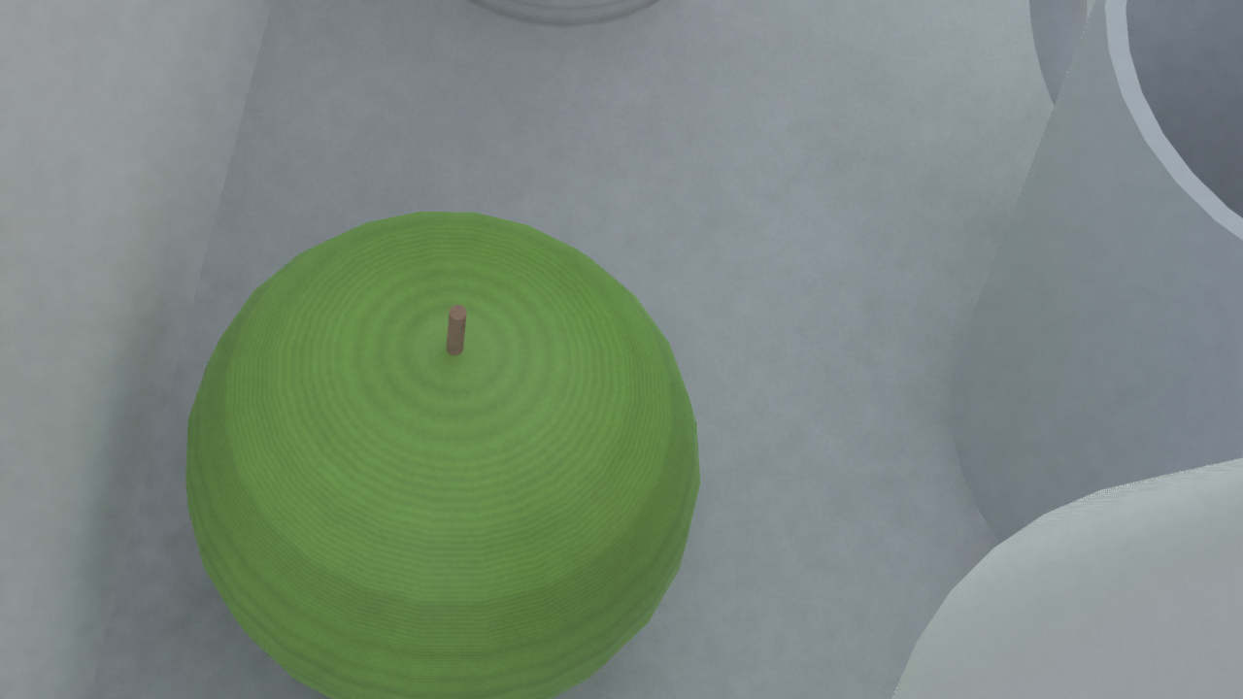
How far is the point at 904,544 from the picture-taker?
19.43 inches

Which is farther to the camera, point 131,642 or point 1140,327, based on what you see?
point 131,642

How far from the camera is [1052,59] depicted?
1.667 ft

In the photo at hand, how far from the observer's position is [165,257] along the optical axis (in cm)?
46.4

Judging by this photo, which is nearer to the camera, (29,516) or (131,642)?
(29,516)

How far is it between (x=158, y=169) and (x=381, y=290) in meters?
0.043

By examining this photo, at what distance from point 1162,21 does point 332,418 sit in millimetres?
151

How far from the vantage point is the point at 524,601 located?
41.9 cm

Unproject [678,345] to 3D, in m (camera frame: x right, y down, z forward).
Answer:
(0.010, -0.001, 0.509)

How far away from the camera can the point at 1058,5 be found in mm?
503

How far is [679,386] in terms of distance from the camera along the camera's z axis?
44.2 centimetres

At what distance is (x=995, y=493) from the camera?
0.489 m

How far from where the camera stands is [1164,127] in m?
0.499

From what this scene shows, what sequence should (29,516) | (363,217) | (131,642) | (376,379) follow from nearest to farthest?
1. (29,516)
2. (376,379)
3. (131,642)
4. (363,217)

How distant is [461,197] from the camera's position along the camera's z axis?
0.520 metres

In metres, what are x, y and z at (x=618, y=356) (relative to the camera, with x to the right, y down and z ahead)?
(-0.001, 0.001, 0.429)

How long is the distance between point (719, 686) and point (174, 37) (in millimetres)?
139

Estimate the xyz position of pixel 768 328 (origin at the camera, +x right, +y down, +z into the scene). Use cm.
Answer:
(2.6, -0.4, 51.3)

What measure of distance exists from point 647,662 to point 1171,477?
8.59 inches

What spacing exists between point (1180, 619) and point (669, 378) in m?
0.207

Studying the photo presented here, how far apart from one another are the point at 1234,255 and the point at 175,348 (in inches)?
7.35

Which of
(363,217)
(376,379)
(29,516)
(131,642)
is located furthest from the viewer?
(363,217)

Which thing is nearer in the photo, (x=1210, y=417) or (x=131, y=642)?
(x=1210, y=417)
